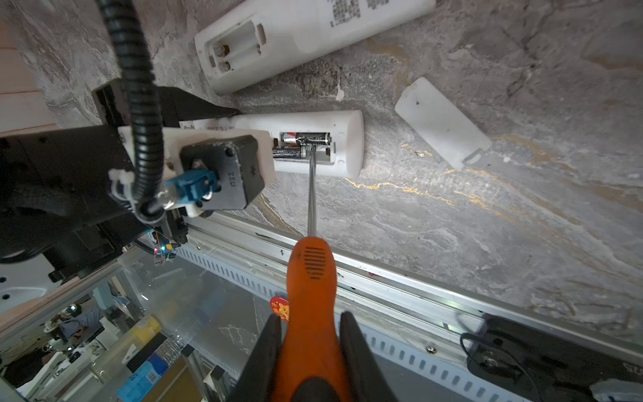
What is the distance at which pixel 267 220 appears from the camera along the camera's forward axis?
27.6 cm

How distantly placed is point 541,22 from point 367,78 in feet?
0.292

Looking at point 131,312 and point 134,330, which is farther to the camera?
point 131,312

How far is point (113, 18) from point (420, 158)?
6.92 inches

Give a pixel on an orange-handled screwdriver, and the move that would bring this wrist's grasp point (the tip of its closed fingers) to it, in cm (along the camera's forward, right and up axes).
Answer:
[310, 275], offset (-0.5, 0.3, 2.1)

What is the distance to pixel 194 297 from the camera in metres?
0.493

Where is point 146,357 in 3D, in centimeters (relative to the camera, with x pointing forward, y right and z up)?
(66.2, -47.0, -44.3)

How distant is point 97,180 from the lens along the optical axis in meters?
0.132

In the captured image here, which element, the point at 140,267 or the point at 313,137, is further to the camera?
the point at 140,267

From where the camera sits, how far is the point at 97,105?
16.3 cm

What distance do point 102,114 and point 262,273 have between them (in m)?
0.241

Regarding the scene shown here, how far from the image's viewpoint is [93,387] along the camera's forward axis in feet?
2.009

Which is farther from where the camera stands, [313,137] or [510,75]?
[313,137]

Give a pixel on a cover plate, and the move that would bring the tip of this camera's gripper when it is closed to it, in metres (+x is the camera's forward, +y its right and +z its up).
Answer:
[444, 121], offset (0.050, 0.090, 0.096)

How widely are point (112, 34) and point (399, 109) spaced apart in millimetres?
152

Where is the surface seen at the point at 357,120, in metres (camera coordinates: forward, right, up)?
(0.167, 0.038, 0.053)

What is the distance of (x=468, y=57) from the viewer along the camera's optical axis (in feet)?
0.433

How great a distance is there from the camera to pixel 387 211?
0.645 ft

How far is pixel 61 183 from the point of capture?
0.396 ft
